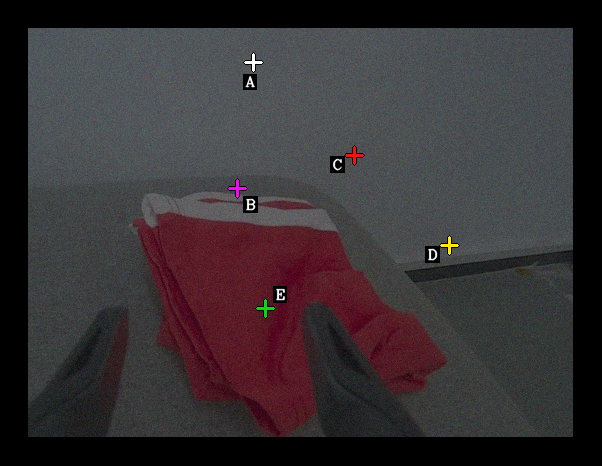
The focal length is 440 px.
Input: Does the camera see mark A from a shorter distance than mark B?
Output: no
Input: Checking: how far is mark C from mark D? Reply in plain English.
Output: Straight line: 313 millimetres.
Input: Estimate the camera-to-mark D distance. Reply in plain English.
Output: Approximately 862 millimetres.
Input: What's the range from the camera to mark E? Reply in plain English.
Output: Approximately 243 millimetres.
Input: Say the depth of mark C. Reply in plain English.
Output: Maybe 661 millimetres.
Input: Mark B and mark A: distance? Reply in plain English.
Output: Around 176 millimetres.
